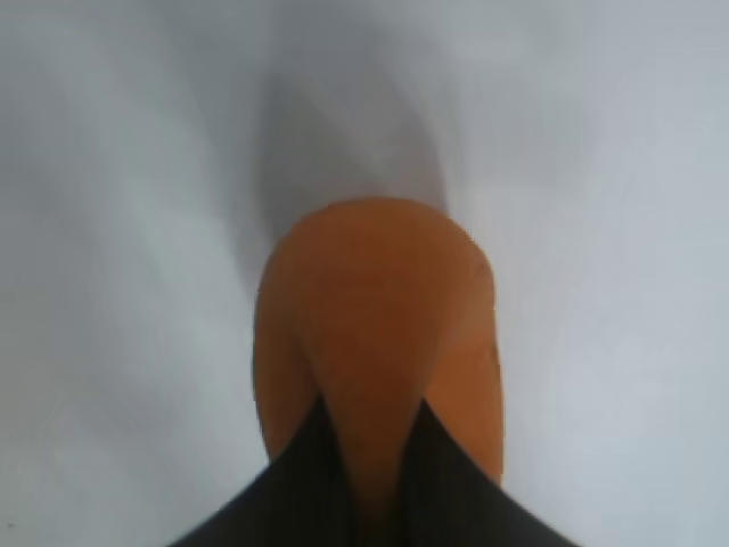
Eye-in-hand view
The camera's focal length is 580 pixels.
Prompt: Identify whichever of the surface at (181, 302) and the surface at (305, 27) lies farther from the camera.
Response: surface at (181, 302)

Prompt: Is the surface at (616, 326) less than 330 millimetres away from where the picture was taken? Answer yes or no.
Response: Yes

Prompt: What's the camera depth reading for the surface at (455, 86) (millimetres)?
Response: 159

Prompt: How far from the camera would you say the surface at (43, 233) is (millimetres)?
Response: 204

